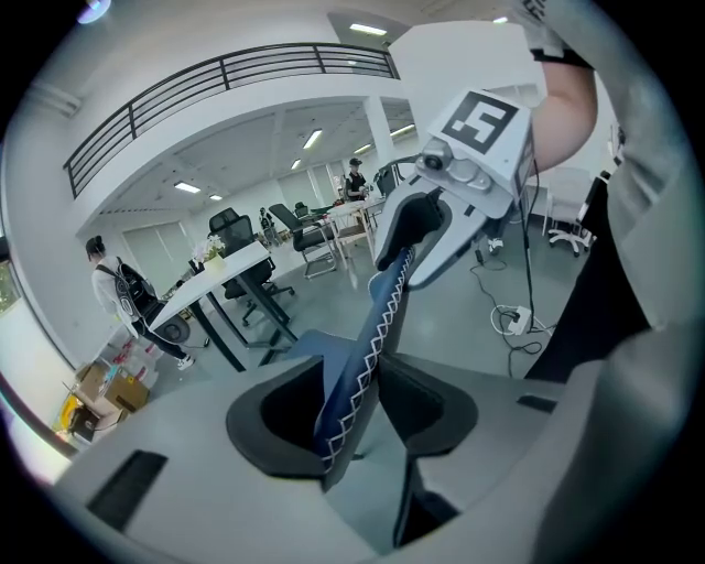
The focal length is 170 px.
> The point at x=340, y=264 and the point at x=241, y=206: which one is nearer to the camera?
the point at x=340, y=264
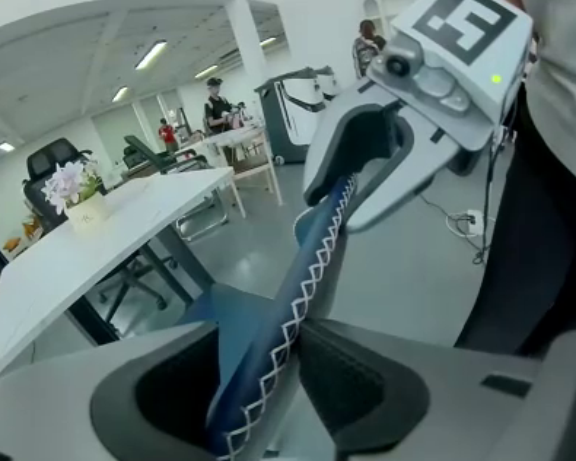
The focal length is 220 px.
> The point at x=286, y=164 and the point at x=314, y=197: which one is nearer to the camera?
the point at x=314, y=197
